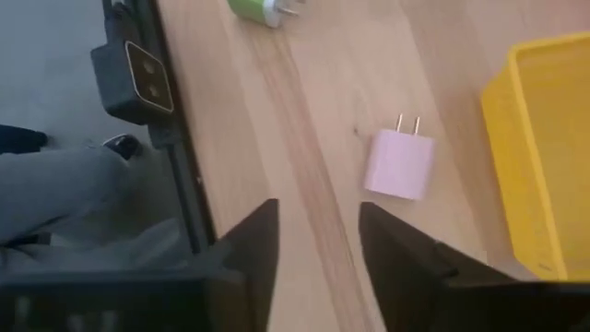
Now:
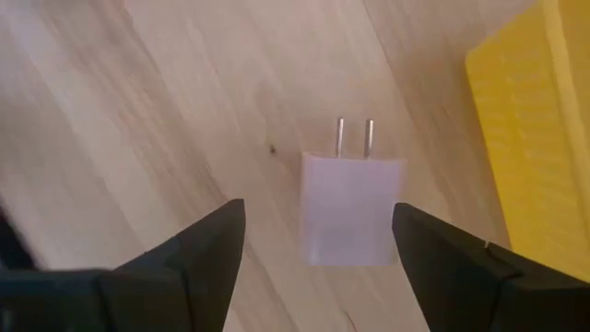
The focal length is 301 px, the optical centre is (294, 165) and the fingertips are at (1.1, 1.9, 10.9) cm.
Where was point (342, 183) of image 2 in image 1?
[397, 146]
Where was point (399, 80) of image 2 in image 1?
[438, 100]
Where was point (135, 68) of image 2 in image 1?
[287, 74]
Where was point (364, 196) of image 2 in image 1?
[410, 155]
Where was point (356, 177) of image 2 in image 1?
[406, 143]
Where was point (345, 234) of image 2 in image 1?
[395, 179]
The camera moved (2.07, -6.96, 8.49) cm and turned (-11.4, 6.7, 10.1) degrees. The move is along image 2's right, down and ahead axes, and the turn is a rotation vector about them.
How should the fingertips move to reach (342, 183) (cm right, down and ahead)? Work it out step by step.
In image 1: (397, 146)
Lens distortion: small
Without the rotation = (397, 146) rotated by (11.4, -6.7, -10.1) degrees = (352, 71)
Disparity in y = 71 - 183 = -112 px
Pixels from centre = 71 - 165 = -94 px
Depth = (focal length · move down - pixels from centre · move ahead) / disparity = (301 · (-6.96) - (-94) · 8.49) / (-112) = (-2094.96 - (-798.06)) / (-112) = -1296.9 / (-112) = 11.6 cm
Right of the camera = (x - centre x) · depth / focal length = (342 - 294) · 11.6 / 301 = 1.8 cm
Down from the camera = (y - centre y) · depth / focal length = (183 - 165) · 11.6 / 301 = 0.7 cm
From the fingertips = (right, down, depth) - fingertips = (1.8, 0.7, 11.6) - (1.1, 1.9, 10.9) = (0.7, -1.2, 0.7) cm
Would closing now pinch that exact spot? maybe
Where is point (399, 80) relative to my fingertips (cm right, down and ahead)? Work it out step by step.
In image 1: (438, 100)
Lens distortion: small
Without the rotation = (438, 100) rotated by (11.4, -6.7, -10.1) degrees = (387, 16)
Disparity in y = 16 - 80 = -64 px
Pixels from centre = 16 - 165 = -149 px
Depth = (focal length · move down - pixels from centre · move ahead) / disparity = (301 · (-6.96) - (-149) · 8.49) / (-64) = (-2094.96 - (-1265.01)) / (-64) = -829.95 / (-64) = 13.0 cm
Right of the camera = (x - centre x) · depth / focal length = (399 - 294) · 13.0 / 301 = 4.5 cm
Down from the camera = (y - centre y) · depth / focal length = (80 - 165) · 13.0 / 301 = -3.7 cm
From the fingertips = (right, down, depth) - fingertips = (4.5, -3.7, 13.0) - (1.1, 1.9, 10.9) = (3.4, -5.6, 2.1) cm
Would closing now pinch that exact spot? no
